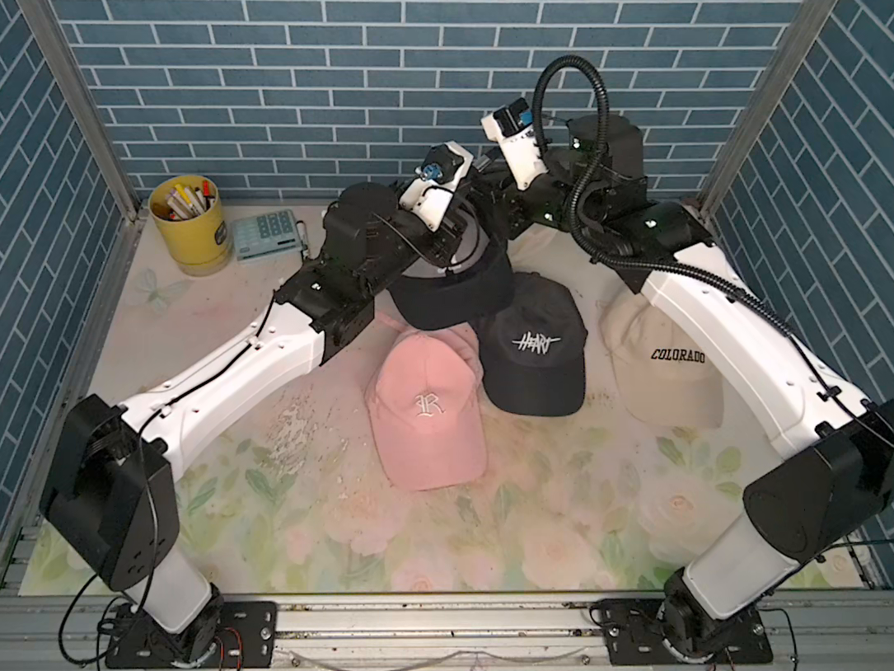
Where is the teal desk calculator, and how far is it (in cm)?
(256, 236), 114.9 cm
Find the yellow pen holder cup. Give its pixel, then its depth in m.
(188, 211), 1.078 m
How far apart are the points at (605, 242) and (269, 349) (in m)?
0.323
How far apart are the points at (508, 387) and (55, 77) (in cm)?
90.3
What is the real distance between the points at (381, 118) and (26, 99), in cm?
56.9
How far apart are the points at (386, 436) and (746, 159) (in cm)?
85.9
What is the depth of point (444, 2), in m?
0.943
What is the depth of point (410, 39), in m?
0.988
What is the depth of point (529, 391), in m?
0.966
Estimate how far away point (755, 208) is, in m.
1.129
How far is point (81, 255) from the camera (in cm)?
109.6
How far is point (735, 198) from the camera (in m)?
1.195
